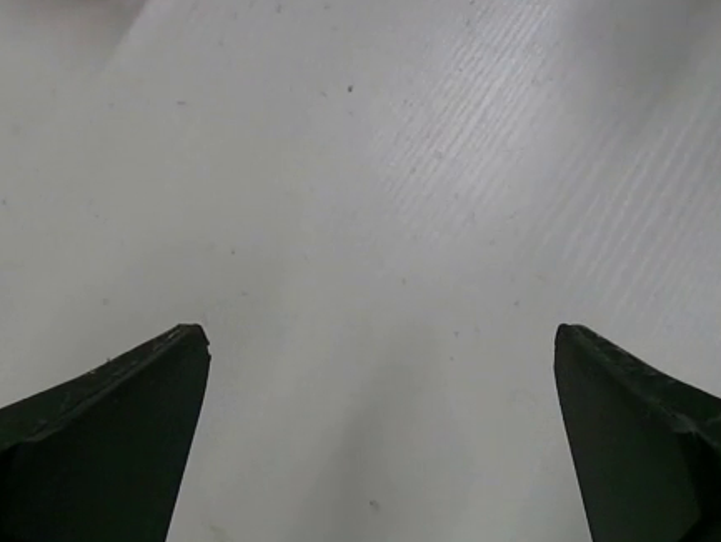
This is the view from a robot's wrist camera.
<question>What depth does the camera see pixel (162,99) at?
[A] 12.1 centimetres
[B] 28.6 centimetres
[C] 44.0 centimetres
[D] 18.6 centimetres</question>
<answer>B</answer>
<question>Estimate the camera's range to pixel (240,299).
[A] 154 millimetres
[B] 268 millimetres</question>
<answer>B</answer>
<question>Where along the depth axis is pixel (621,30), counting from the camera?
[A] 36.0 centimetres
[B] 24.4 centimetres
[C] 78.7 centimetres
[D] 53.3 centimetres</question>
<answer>B</answer>
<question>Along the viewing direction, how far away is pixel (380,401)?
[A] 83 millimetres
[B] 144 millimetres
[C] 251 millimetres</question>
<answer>C</answer>
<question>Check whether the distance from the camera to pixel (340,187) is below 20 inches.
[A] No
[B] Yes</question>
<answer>B</answer>
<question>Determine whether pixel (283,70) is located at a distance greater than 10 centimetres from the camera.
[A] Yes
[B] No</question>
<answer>A</answer>
